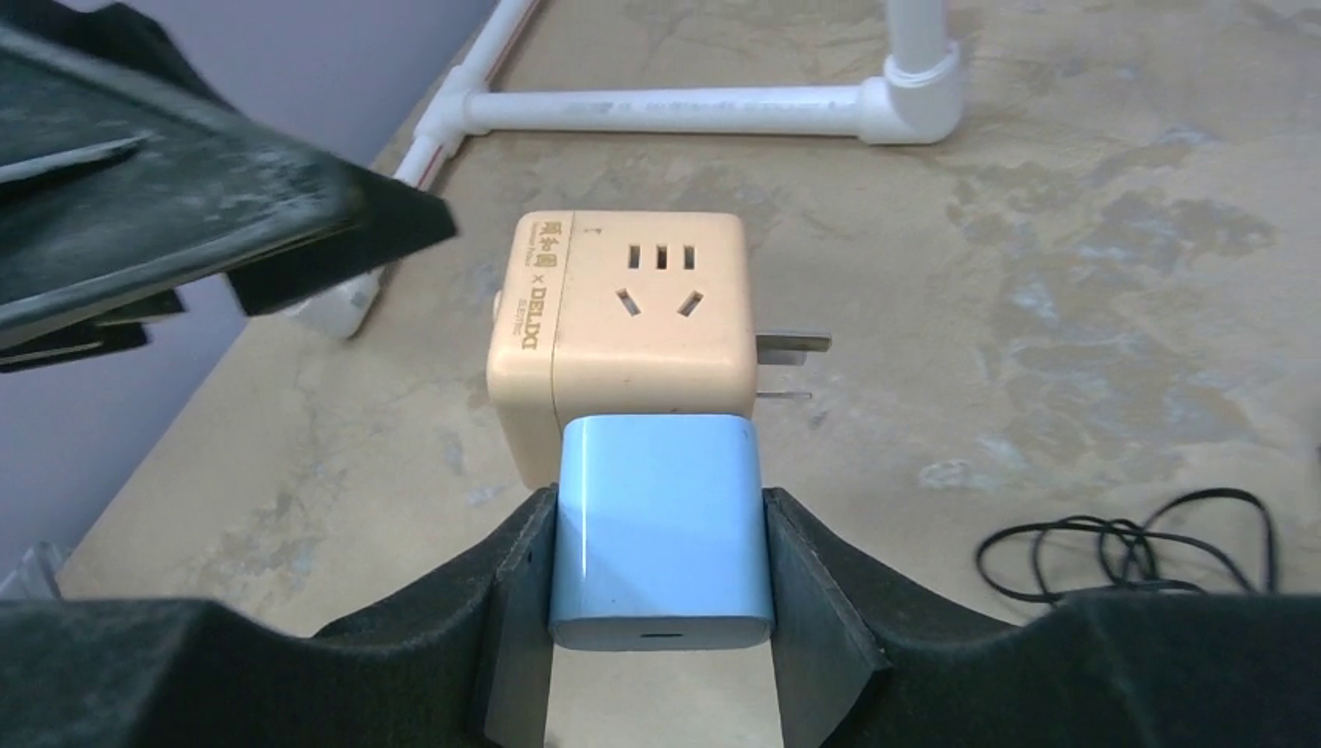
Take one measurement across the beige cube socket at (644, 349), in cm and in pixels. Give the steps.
Real span ≈ 5.6 cm
Endpoints: (489, 349), (756, 349)
Span in pixels = 756 - 489 = 267 px
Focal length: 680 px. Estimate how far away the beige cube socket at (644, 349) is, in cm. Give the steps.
Distance from the camera = focal length * real span / span in pixels = 680 * 5.6 / 267 = 14.3 cm
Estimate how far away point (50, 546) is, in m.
0.534
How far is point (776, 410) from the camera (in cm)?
32.5
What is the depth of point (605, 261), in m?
0.156
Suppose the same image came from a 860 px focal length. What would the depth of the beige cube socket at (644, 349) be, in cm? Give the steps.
Distance from the camera = focal length * real span / span in pixels = 860 * 5.6 / 267 = 18.0 cm
